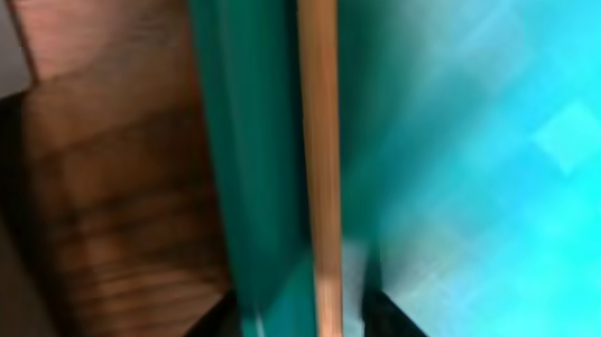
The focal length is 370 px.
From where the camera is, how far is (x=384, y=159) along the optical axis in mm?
83

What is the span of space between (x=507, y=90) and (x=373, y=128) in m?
0.029

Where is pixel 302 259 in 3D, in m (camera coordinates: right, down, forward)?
(0.000, 0.022, 0.087)

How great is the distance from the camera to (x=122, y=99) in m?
0.079

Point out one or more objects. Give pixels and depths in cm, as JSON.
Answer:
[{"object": "teal tray", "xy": [510, 143], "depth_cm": 7.9}, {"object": "chopstick", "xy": [319, 143], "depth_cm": 7.5}]

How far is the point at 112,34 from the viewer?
0.245ft

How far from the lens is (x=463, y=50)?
0.074 meters

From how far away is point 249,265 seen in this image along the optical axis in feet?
0.258

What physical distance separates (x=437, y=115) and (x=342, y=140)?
2.1cm

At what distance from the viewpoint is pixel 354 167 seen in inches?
3.30

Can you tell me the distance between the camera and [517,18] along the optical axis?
0.071 meters

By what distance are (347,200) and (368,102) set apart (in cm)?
2.4

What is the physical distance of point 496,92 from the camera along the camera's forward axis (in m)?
0.076

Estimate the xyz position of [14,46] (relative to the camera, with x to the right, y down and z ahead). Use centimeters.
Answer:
(-5.9, -2.5, 7.6)

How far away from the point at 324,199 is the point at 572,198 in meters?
0.058

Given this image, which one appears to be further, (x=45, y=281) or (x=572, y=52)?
(x=45, y=281)
